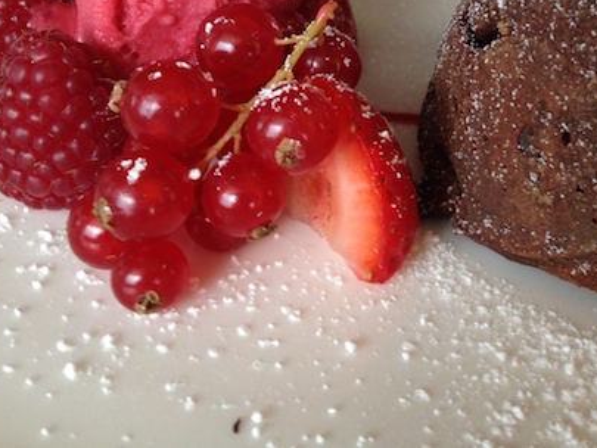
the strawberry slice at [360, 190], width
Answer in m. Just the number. 0.017
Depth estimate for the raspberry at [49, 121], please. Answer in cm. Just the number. 20.8
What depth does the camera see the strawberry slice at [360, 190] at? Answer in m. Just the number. 0.209
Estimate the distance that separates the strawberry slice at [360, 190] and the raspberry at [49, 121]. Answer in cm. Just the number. 4.2
